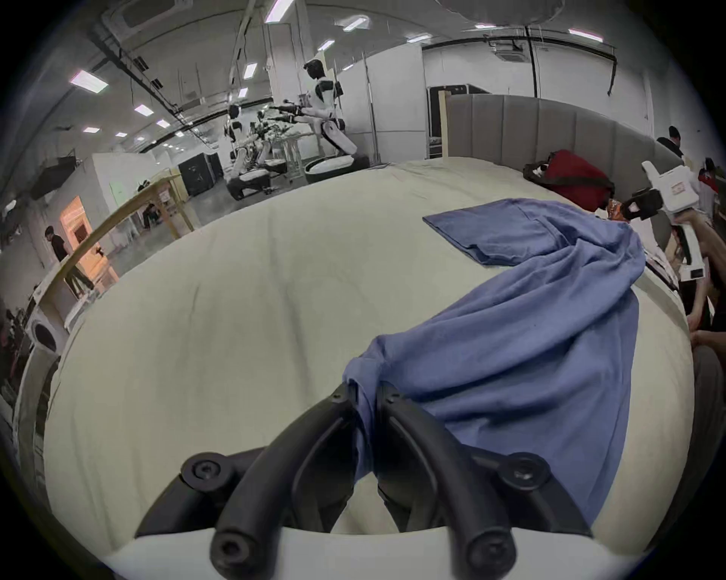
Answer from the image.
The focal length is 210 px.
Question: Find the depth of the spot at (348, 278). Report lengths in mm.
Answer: 250

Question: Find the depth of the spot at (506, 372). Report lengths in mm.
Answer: 121

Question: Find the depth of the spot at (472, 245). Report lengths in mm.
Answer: 270

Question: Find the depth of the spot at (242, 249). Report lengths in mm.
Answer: 365

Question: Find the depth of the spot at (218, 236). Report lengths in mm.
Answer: 455

